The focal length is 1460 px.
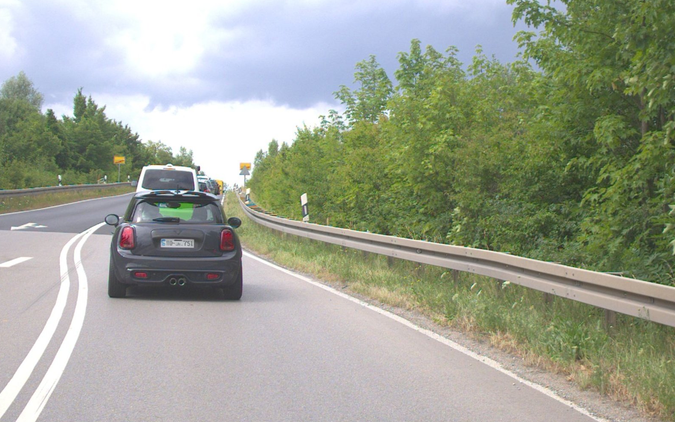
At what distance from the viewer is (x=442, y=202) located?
2731 cm

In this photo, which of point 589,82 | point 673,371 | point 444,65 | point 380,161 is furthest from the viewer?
point 380,161

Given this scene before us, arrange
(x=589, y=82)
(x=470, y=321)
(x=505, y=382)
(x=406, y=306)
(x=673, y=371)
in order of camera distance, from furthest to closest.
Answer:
(x=589, y=82), (x=406, y=306), (x=470, y=321), (x=505, y=382), (x=673, y=371)

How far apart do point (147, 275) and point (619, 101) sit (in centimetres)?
683

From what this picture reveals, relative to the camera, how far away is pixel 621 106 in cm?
1977

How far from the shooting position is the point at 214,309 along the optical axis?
1769 centimetres

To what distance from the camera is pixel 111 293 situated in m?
19.2

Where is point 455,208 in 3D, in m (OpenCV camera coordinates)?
(2.16, -0.05, 26.89)

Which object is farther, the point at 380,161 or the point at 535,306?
the point at 380,161

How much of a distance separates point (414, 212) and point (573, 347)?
56.2ft

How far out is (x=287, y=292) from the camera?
20531 millimetres

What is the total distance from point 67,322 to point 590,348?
19.5 ft

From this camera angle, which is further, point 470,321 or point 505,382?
point 470,321

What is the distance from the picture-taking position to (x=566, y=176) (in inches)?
858

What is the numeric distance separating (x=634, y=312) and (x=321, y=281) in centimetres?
1138

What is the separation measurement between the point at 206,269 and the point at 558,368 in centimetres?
710

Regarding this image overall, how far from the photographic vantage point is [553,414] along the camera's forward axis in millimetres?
9904

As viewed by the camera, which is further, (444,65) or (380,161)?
(380,161)

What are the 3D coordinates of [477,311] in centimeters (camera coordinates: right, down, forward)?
(160, 114, 1674)

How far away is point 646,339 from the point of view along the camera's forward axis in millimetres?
12553

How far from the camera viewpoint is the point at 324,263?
2601 centimetres

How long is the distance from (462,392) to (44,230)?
91.5 feet

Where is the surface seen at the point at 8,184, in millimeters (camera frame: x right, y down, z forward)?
(-13914, -1097, 61573)
